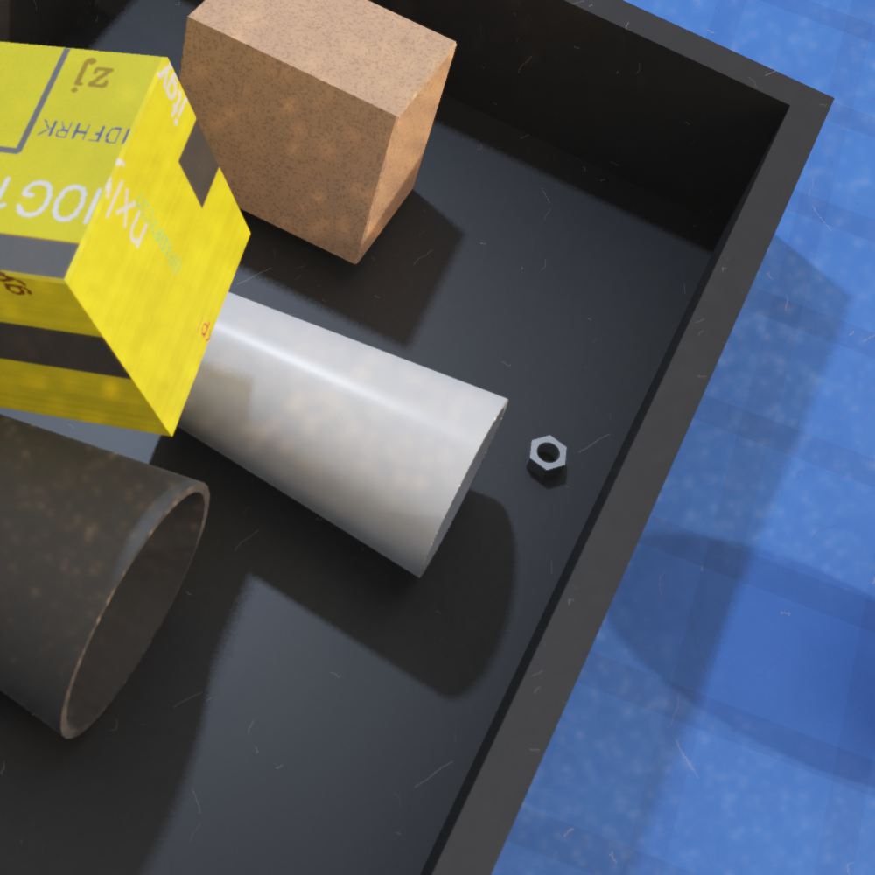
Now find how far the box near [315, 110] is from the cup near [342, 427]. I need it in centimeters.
About 12 centimeters.
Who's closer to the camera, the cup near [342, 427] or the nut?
The cup.
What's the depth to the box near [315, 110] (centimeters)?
About 51 centimeters.
